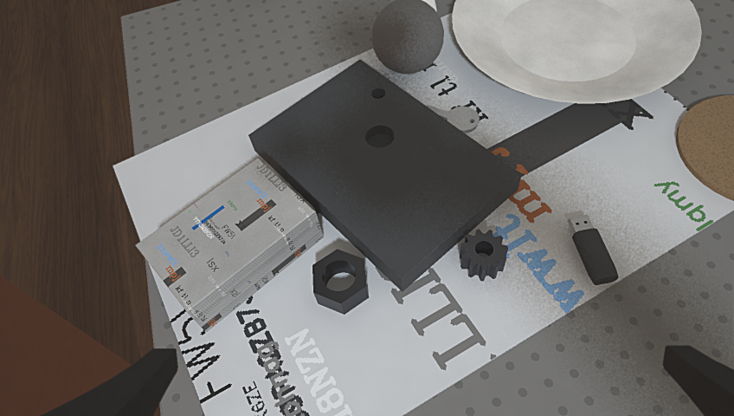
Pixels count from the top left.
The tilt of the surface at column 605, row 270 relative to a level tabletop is 4 degrees.
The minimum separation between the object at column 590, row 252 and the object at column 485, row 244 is 4 centimeters.
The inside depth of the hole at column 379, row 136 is 1 centimeter.
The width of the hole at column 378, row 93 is 1 centimeter.
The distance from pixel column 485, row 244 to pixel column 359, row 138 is 12 centimeters.
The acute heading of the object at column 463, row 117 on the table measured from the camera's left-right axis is 8 degrees.
